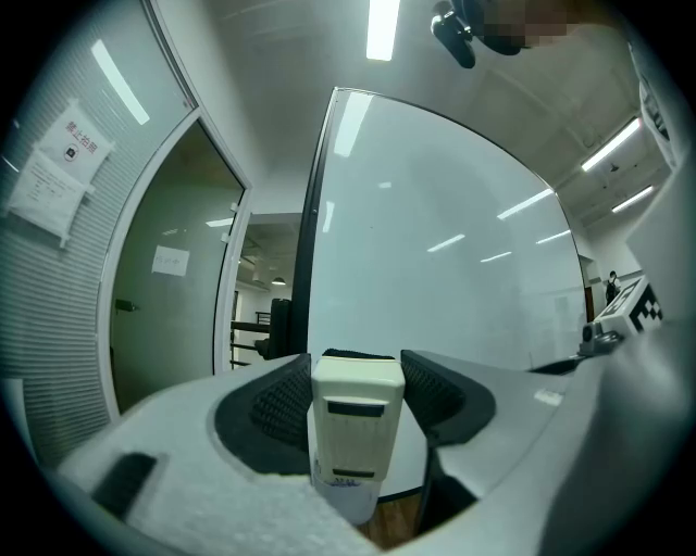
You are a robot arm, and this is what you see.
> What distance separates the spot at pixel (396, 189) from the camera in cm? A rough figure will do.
23 cm
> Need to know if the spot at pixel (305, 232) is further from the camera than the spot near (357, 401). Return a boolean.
True
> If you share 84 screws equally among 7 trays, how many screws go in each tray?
Each tray gets 12 screws.
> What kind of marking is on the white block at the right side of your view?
A black-and-white checkered marker pattern
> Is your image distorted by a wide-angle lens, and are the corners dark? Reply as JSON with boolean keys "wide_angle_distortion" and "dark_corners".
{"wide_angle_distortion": true, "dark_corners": true}
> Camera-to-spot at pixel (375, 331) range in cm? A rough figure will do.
18 cm
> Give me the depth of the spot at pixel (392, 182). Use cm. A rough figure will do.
24 cm
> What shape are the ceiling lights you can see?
They are long, narrow rectangular strips.
